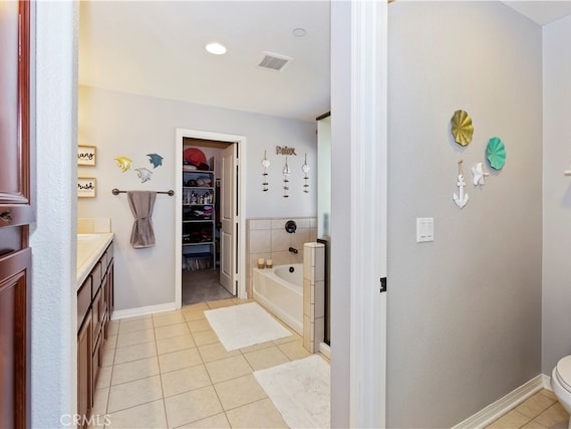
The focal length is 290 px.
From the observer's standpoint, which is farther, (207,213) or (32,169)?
(207,213)

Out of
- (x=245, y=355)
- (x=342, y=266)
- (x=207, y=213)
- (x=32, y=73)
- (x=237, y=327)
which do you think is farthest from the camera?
(x=207, y=213)

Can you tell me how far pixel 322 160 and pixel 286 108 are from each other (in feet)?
4.28

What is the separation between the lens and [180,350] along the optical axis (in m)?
2.50

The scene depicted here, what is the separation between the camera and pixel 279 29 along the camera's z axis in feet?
6.55

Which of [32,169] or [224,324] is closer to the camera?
[32,169]

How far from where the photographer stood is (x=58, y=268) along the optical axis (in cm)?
61

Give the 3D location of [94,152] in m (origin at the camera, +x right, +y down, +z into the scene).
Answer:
(-1.98, -0.65, 3.08)

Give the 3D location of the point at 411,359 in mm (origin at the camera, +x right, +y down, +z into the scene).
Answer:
(572, 651, 1270)

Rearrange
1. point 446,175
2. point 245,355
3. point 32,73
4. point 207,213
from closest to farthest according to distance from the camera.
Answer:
point 32,73 < point 446,175 < point 245,355 < point 207,213

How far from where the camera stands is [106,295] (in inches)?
95.3

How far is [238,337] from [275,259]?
139 centimetres

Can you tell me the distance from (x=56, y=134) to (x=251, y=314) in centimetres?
294

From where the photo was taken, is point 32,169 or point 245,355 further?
point 245,355

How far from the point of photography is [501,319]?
1.62 m

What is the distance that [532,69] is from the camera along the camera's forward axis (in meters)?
1.79

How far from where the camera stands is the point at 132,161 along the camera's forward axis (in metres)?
3.24

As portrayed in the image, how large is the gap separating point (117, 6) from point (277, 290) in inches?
107

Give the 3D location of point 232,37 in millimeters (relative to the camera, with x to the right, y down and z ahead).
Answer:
(-382, -1285, 2106)

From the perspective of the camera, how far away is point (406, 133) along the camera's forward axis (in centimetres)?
124

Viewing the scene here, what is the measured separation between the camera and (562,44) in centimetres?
178

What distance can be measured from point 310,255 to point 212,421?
4.14 ft

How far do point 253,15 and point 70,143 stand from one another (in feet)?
5.54
